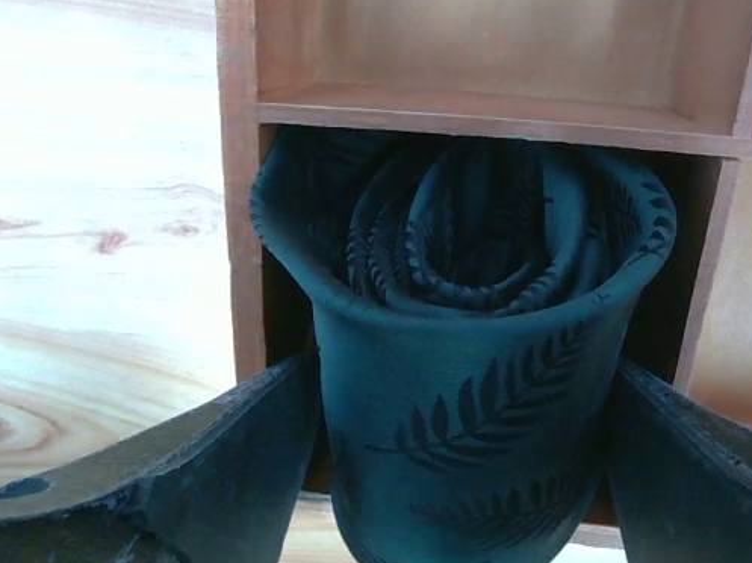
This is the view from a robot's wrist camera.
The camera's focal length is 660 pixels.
Only counting the approach direction, the dark green fern-patterned necktie roll is forward of the fingertip plane by 0.006 m.
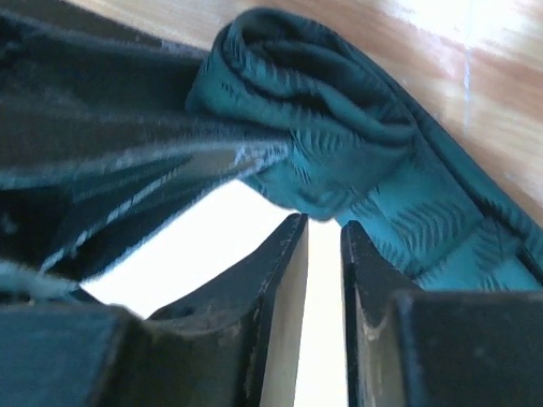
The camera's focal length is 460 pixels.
Only counting the approach direction, the dark green leaf-printed fabric necktie is forward of the fingertip plane by 0.015 m.
